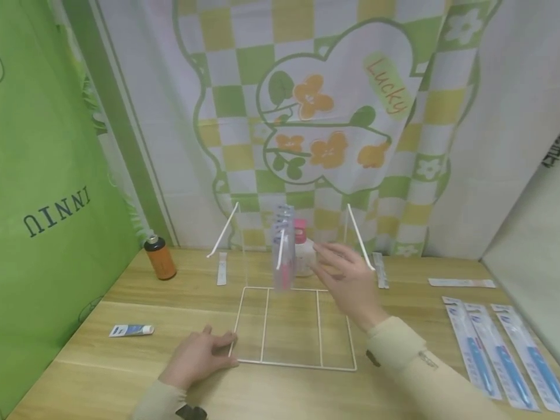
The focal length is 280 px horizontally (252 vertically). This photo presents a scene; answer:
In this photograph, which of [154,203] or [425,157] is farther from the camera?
[154,203]

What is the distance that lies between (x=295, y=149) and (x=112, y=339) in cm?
64.2

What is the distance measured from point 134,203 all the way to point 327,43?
70.0 cm

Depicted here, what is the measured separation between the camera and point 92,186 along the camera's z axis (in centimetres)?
66.2

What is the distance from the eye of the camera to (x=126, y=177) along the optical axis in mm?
768

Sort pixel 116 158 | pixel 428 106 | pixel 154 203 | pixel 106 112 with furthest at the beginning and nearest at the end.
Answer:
pixel 154 203, pixel 116 158, pixel 106 112, pixel 428 106

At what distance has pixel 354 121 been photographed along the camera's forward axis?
0.60 meters

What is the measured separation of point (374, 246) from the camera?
2.760 feet

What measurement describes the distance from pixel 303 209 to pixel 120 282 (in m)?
0.58

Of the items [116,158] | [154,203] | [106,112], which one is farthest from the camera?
[154,203]

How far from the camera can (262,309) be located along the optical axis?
0.69 m

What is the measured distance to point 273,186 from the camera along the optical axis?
71.4cm

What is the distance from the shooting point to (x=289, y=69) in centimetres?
54.5

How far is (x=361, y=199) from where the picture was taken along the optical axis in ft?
2.28

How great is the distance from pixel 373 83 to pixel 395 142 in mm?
138

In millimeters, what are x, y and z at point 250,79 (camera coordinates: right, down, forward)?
(-58, -289, 560)

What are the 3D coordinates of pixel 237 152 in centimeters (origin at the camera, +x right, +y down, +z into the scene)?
(-10.1, -15.2, 66.6)

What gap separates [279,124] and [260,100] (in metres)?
0.07

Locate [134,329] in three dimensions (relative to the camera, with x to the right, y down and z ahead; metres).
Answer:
(-0.340, 0.310, 0.632)

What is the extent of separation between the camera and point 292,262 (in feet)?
1.86

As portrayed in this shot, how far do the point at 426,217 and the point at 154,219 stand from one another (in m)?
0.78

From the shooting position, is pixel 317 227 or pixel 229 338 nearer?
pixel 229 338

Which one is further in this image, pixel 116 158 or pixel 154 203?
pixel 154 203
